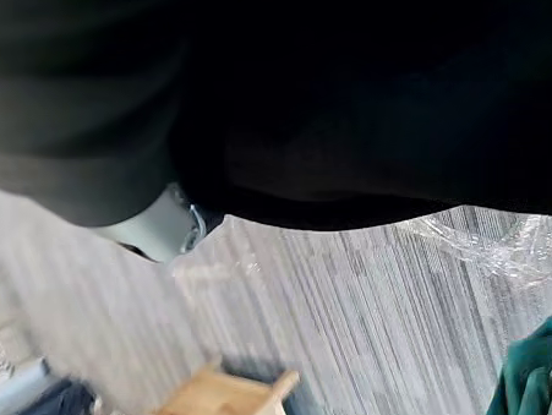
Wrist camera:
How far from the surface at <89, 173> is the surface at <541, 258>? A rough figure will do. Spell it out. Seventy-four centimetres.
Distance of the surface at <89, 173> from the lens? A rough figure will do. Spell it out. Eight centimetres.
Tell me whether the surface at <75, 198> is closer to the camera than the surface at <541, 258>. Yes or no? Yes.
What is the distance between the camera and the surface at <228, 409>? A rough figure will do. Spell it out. One hundred six centimetres.
